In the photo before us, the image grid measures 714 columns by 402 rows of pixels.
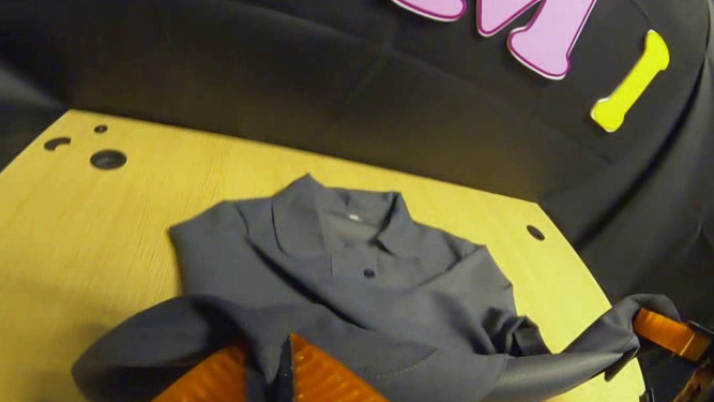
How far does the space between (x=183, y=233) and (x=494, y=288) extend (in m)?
0.407

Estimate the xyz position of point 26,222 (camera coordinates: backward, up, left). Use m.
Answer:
(-0.243, -0.032, 0.354)

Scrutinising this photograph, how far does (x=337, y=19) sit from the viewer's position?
1.222 feet

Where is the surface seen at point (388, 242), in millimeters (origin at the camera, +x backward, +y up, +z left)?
(-458, -63, -43)

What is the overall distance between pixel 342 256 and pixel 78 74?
19.47 inches

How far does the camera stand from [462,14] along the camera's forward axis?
37.9 centimetres

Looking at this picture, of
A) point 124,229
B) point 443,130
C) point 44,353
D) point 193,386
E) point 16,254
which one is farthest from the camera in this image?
point 443,130

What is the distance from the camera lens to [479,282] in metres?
0.446

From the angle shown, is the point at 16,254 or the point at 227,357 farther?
the point at 16,254

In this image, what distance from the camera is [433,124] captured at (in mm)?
554

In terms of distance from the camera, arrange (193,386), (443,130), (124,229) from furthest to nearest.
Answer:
1. (443,130)
2. (124,229)
3. (193,386)

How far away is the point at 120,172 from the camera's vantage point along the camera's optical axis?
37.7cm

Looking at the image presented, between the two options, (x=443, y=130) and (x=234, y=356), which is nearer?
(x=234, y=356)

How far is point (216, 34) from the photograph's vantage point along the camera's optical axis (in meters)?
0.362

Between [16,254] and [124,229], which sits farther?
[124,229]

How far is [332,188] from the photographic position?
52.2cm

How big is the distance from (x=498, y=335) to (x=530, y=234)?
40.3 centimetres

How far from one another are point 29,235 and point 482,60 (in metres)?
0.635

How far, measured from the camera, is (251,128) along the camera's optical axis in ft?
1.719

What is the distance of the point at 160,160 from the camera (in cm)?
43.0

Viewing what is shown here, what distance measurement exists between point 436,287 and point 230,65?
1.395 feet

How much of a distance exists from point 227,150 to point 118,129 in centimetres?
19.4

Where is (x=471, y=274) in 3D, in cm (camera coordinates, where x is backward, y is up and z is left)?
(-45.4, -11.5, -16.5)
